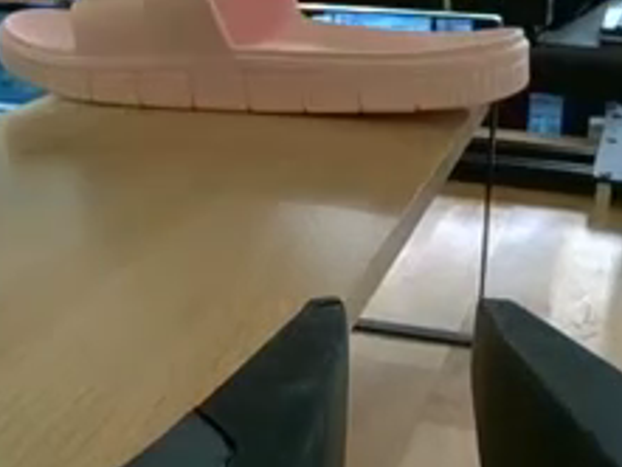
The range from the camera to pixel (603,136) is 82.8 cm.
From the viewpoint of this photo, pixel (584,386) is 8.2 cm away.
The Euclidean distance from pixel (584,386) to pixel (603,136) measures 79.2 cm.
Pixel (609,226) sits 69.3 cm from the camera.
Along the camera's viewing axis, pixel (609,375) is 8.5 cm out.
